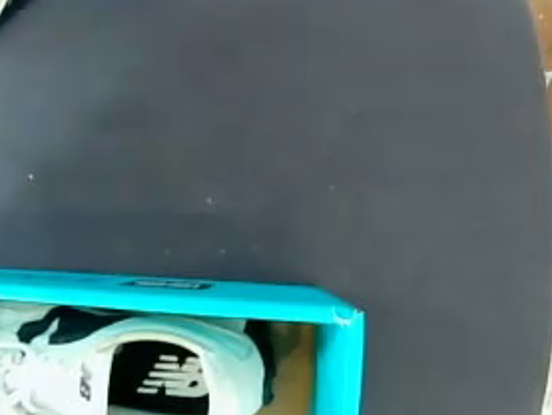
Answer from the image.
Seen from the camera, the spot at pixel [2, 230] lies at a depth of 13 in.
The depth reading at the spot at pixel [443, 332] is 13 in.
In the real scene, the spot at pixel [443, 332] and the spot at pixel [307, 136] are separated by 8 in, point to point.
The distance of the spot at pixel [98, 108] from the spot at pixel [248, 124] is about 5 in.
